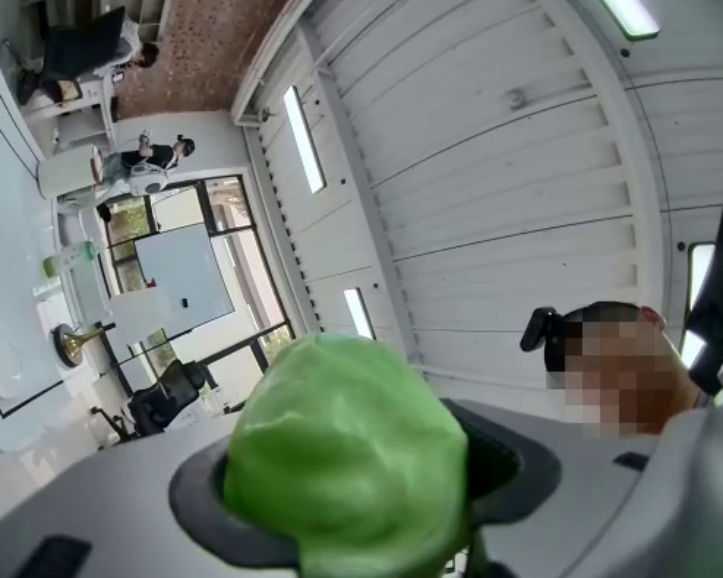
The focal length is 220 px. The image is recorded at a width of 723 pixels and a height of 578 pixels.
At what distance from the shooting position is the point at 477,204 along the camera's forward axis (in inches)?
55.38

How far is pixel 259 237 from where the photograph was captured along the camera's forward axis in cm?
339.4

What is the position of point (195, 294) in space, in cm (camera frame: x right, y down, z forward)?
(-192.5, 5.6, 221.8)

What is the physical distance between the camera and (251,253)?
3.342 m

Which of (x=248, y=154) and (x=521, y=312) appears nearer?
(x=521, y=312)

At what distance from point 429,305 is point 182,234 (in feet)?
9.345

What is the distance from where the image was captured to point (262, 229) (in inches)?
128.12

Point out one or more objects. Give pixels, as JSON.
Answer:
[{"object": "cabbage", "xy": [344, 464]}]

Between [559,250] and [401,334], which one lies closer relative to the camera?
[559,250]

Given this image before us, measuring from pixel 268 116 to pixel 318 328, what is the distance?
10.102 feet

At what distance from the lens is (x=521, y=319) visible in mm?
1433

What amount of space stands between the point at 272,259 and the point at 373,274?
1.851 meters

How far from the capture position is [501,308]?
5.000 feet

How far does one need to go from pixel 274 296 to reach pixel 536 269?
11.419 ft

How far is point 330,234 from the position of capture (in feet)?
8.617

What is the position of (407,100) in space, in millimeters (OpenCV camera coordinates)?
(362, -1503, 1438)

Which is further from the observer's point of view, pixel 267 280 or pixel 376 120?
pixel 267 280

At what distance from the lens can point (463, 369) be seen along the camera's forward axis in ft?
6.358
